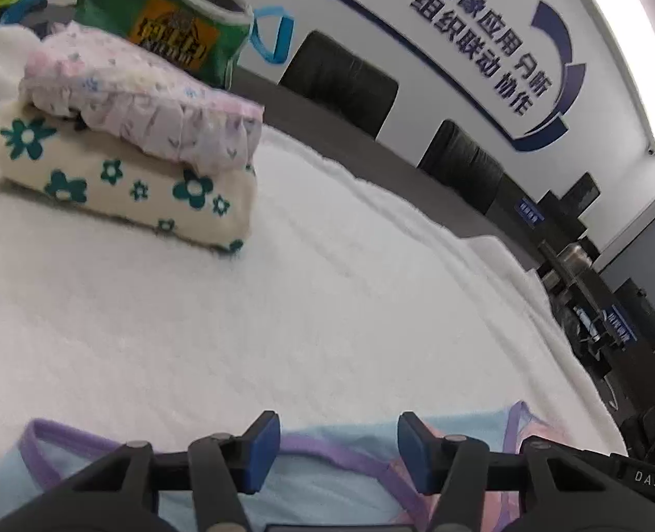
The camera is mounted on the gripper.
Q: Need depth of pixel 507,294 from the camera.
A: Estimated at 0.65 meters.
Q: Find which of pixel 569,201 and the white wall seen at 371,52 lies farther from the camera.
A: I'd go with pixel 569,201.
Q: how far away is pixel 450,100 from the camera in this shot
A: Close to 2.56 meters.
Q: Camera distance of pixel 419,434?
A: Roughly 0.11 meters.
